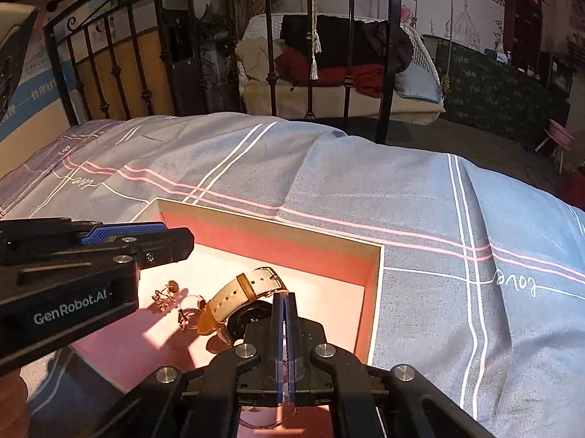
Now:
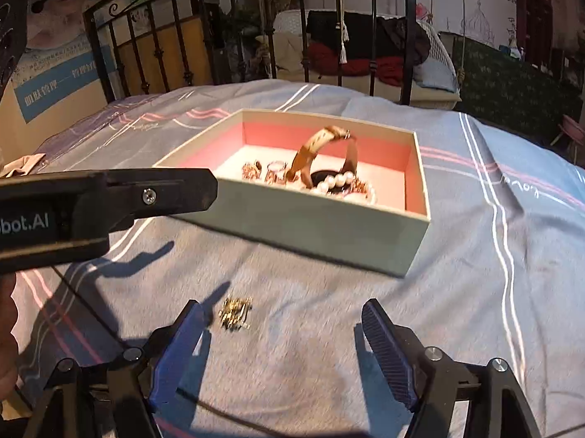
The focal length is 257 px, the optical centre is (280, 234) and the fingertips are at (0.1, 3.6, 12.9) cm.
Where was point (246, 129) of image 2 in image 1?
[166, 222]
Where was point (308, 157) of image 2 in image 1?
[213, 324]
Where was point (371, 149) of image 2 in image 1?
[323, 261]
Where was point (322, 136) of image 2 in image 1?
[232, 295]
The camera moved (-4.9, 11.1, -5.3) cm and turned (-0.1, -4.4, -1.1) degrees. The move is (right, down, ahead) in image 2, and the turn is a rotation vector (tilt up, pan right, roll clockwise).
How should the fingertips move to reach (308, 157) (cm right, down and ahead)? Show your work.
Same point in image 1: (213, 324)
Lens distortion: small
Without the rotation = (213, 324) rotated by (0.1, 4.4, 1.1) degrees = (232, 321)
Shift in y = 321 - 157 = 164 px
Pixels from centre = 321 - 234 = 87 px
Depth = (focal length * move down - pixels from centre * move ahead) / shift = (257 * 11.1 - 87 * (-5.3)) / 164 = (2852.7 - (-461.1)) / 164 = 3313.8 / 164 = 20.2 cm
Right of the camera: about 2.3 cm
Down from the camera: about -6.3 cm
From the fingertips = (right, down, depth) - fingertips = (2.3, -6.3, 20.2) - (0.1, 3.6, 12.9) = (2.2, -9.9, 7.3) cm
Between the fingers? no
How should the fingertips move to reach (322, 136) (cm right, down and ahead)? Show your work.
Same point in image 1: (232, 295)
Lens distortion: small
Without the rotation = (232, 295) rotated by (0.1, 4.4, 1.1) degrees = (251, 293)
Shift in y = 293 - 136 = 157 px
Pixels from centre = 293 - 234 = 59 px
Depth = (focal length * move down - pixels from centre * move ahead) / shift = (257 * 11.1 - 59 * (-5.3)) / 157 = (2852.7 - (-312.7)) / 157 = 3165.4 / 157 = 20.2 cm
Right of the camera: about 3.5 cm
Down from the camera: about -8.2 cm
From the fingertips = (right, down, depth) - fingertips = (3.5, -8.2, 20.2) - (0.1, 3.6, 12.9) = (3.4, -11.8, 7.3) cm
Between the fingers? no
